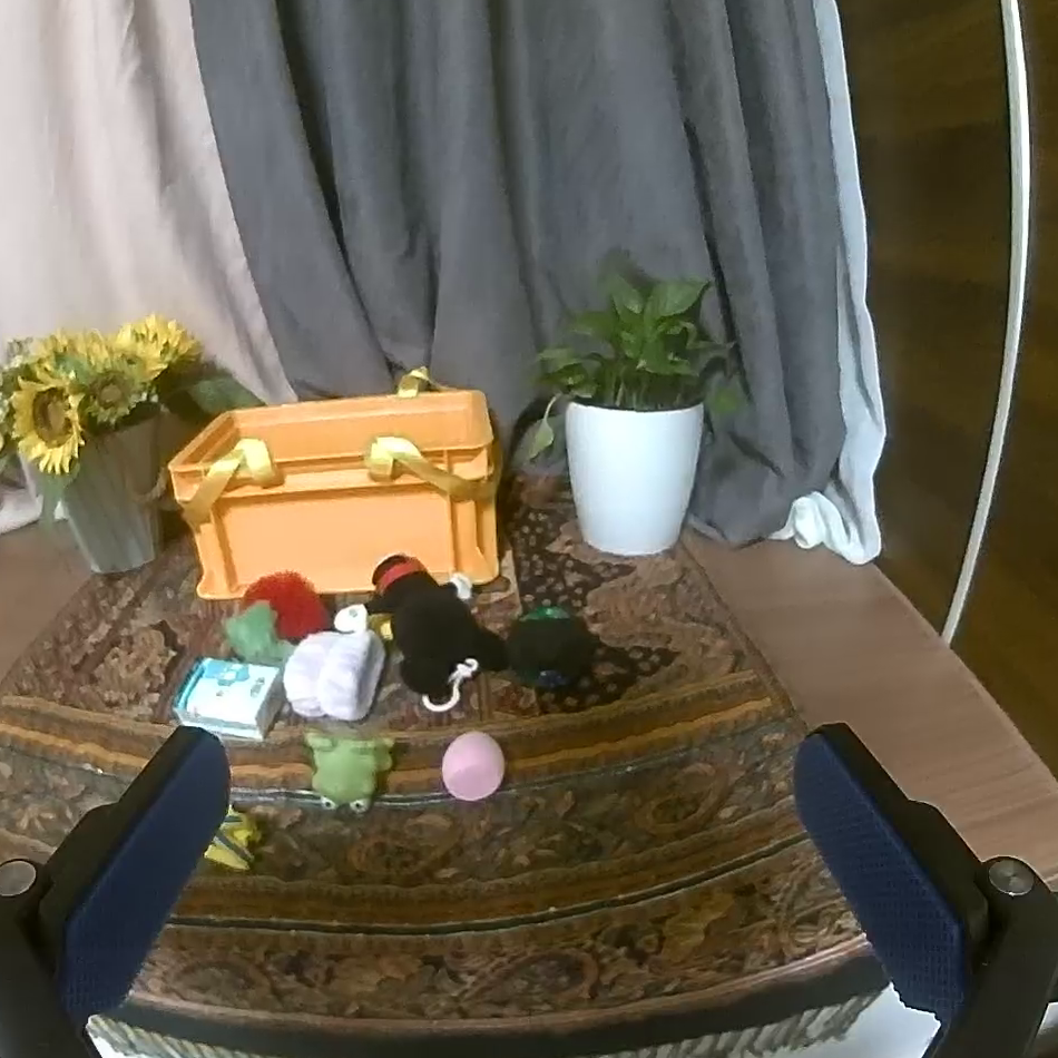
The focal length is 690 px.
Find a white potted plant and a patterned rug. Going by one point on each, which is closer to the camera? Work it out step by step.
White potted plant: pixel (640, 373), depth ≈ 62.2 cm
Patterned rug: pixel (634, 911), depth ≈ 32.0 cm
Depths: 32.0 < 62.2
Closer to the camera: patterned rug
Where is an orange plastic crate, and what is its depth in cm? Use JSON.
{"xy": [319, 489], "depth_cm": 57.5}
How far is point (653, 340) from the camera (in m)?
0.60
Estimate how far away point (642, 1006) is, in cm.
27.0
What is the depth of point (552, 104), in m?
0.65
